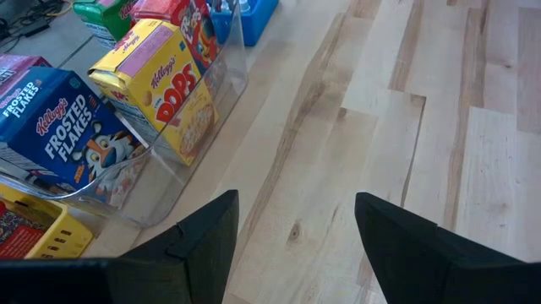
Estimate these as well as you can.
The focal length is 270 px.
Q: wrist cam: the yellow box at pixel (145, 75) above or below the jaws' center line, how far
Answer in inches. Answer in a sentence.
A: I'd say 1.6 inches up.
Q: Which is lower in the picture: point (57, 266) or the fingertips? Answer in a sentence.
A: In the picture, point (57, 266) appears lower than the fingertips.
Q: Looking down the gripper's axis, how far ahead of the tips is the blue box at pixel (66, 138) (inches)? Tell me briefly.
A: 4.2 inches ahead.
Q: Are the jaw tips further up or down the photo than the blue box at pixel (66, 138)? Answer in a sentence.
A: The jaw tips are further down in the photo.
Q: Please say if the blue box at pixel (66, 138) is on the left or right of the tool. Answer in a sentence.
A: The answer is left.
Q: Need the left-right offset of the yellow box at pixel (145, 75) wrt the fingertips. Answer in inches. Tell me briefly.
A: Close to 4.2 inches left.
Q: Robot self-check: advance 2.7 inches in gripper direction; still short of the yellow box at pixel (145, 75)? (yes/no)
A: Yes
